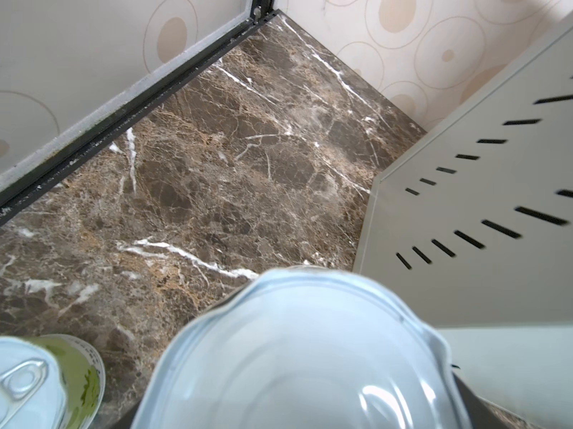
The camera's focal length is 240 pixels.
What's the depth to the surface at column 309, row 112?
359 mm.
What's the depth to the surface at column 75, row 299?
199 mm.
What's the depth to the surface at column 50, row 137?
271 mm.
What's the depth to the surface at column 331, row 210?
307 mm.
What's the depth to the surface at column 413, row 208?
227 mm.
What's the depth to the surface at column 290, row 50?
398 mm.
